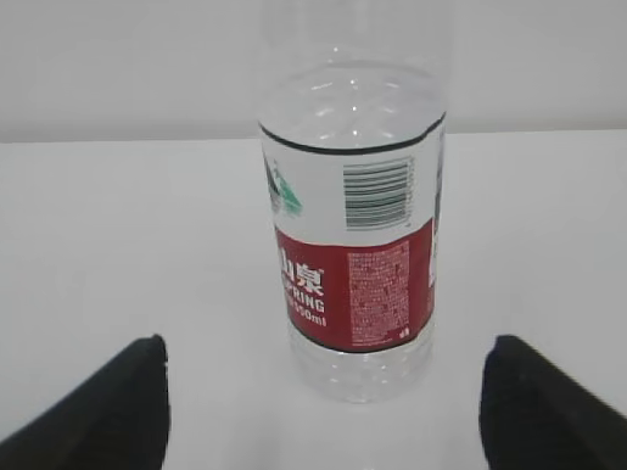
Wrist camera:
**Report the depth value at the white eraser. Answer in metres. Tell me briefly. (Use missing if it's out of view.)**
missing

**Does this frame include the ribbed red-labelled plastic bottle?**
Yes.

